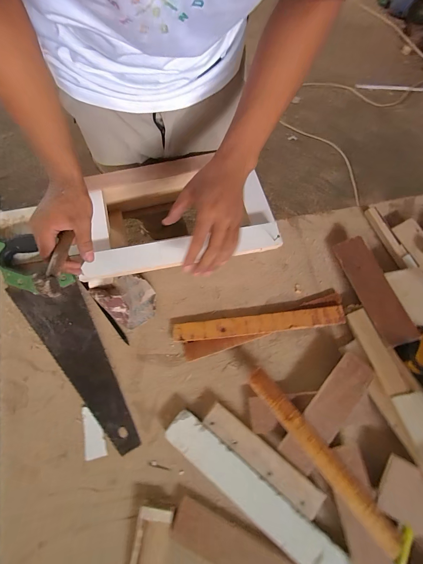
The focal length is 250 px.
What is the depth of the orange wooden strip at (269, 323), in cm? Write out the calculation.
Edges: (172, 335), (343, 314)
Physical span ≈ 30.9 cm
Span in the image = √((343 − 172)² + (335 − 314)²) = 172 px
Distance = focal length × physical span ÷ span in the image = 250 × 30.9 ÷ 172 = 44.9 cm
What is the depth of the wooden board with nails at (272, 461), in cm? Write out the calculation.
Edges: (209, 411), (320, 510)
Physical span ≈ 23.1 cm
Span in the image = √((320 − 209)² + (510 − 411)²) = 149 px
Distance = focal length × physical span ÷ span in the image = 250 × 23.1 ÷ 149 = 38.8 cm
